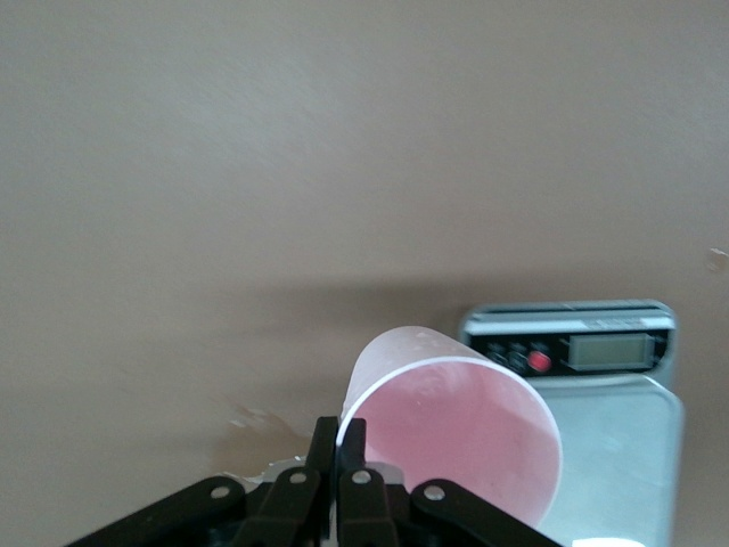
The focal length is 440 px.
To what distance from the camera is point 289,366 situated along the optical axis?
0.302 metres

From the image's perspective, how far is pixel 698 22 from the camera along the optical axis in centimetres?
28.2

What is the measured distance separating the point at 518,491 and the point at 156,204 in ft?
0.839

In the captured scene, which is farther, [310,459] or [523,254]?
[523,254]

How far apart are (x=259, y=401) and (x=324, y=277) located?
9.8 centimetres

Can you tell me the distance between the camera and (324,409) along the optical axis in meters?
0.309

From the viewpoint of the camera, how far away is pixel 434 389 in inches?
9.09

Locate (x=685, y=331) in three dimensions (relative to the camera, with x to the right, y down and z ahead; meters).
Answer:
(0.229, 0.038, 0.317)

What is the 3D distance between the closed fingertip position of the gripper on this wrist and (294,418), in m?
0.155

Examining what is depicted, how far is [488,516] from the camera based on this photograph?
0.100 m

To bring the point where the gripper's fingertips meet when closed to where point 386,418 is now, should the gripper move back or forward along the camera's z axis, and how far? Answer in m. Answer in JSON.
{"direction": "forward", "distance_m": 0.063}

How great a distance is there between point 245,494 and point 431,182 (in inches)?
8.73

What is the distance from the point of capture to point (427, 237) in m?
0.293

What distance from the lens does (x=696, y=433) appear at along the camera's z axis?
0.331 meters

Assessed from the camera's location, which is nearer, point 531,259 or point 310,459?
point 310,459

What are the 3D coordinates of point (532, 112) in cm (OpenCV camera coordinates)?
(10.6, -10.7, 28.4)

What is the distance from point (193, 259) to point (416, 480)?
191 mm

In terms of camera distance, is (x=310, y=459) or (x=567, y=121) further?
(x=567, y=121)

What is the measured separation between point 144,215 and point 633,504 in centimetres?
38.4

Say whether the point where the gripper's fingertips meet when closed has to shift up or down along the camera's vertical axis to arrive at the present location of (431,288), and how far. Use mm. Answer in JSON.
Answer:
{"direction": "up", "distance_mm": 55}

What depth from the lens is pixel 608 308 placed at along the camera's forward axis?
292mm

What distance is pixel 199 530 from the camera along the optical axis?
0.329ft

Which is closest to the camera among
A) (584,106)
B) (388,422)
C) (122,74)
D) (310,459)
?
(310,459)

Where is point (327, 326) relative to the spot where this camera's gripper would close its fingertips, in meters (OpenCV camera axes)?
(-0.017, -0.030, 0.135)

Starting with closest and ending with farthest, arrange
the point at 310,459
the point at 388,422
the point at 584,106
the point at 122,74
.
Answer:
1. the point at 310,459
2. the point at 388,422
3. the point at 122,74
4. the point at 584,106

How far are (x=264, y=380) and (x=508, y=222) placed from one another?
197mm

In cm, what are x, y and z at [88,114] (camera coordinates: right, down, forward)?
(-17.1, -10.0, 26.7)
